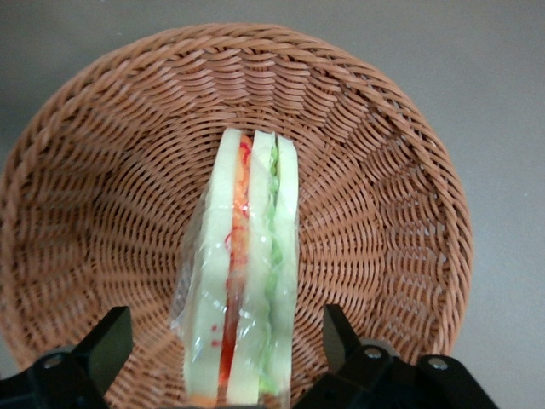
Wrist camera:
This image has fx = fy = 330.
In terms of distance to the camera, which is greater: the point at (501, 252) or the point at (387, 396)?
point at (501, 252)
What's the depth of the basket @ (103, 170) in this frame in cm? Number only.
22.9
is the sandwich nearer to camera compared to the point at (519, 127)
Yes.
